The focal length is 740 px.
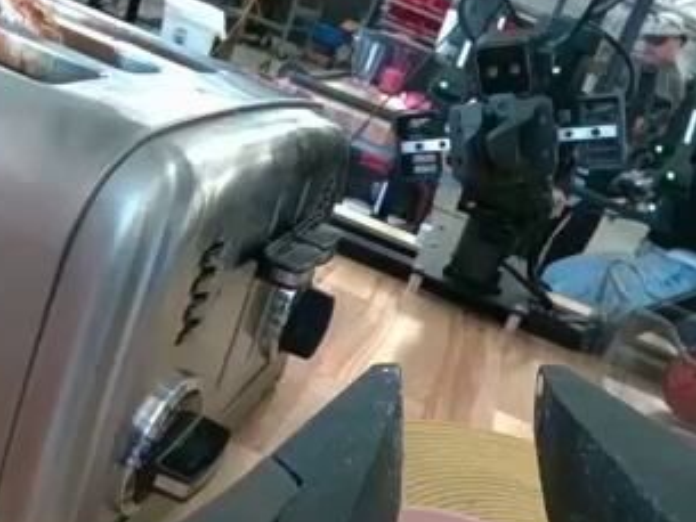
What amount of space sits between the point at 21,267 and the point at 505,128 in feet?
1.295

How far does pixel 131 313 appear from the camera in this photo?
0.233 meters

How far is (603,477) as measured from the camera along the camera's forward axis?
76 millimetres

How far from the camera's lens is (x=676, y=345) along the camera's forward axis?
64.8cm

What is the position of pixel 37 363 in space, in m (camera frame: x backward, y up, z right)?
(-0.228, -0.031, -0.092)

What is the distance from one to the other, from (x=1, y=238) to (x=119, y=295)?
0.120 feet

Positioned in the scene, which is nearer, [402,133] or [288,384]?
[288,384]

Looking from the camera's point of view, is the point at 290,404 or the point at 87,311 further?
the point at 290,404

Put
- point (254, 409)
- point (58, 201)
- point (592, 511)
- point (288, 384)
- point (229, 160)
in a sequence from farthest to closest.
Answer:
point (288, 384), point (254, 409), point (229, 160), point (58, 201), point (592, 511)

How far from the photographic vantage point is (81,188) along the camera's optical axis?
22.3 centimetres

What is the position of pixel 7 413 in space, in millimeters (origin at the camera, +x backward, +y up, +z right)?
(-232, -46, -103)

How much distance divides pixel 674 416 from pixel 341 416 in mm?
640

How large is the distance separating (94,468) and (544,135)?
41.1cm

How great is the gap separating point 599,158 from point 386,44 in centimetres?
214.0

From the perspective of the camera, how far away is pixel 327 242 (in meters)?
0.352

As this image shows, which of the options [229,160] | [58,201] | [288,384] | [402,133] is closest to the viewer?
[58,201]

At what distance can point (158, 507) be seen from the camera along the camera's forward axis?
1.125ft

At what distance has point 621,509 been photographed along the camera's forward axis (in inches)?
2.82

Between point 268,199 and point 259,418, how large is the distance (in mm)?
191

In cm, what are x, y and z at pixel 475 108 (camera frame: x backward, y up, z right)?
(-57.3, 11.9, 10.0)

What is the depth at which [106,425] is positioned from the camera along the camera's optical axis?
24.8 centimetres

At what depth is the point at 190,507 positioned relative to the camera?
0.360 metres

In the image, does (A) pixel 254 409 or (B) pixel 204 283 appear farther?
(A) pixel 254 409
